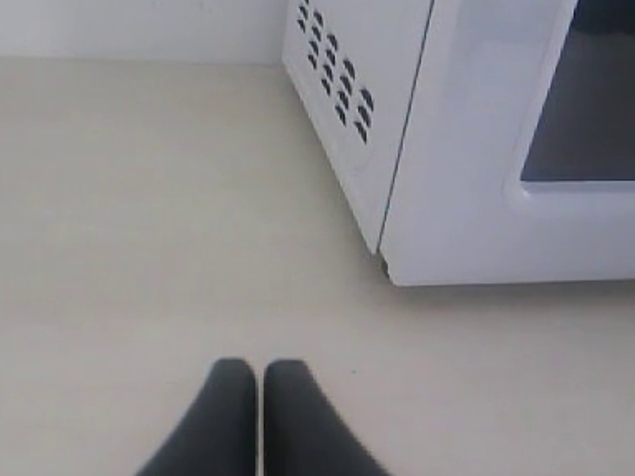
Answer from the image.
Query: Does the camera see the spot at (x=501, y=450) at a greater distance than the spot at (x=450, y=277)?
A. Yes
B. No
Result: B
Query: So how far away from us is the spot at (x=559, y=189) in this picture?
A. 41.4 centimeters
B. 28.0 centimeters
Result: A
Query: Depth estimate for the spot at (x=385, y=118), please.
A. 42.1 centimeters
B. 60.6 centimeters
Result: A
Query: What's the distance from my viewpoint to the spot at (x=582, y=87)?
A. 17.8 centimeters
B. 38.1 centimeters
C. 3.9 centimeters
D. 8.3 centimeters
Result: B
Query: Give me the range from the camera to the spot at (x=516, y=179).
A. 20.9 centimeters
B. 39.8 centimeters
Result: B
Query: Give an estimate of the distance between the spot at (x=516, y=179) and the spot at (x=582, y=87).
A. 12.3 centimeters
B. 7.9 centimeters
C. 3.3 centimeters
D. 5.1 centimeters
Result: D
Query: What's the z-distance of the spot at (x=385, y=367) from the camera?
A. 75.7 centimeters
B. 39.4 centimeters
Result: B
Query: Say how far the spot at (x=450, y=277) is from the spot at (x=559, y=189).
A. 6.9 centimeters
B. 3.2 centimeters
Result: A
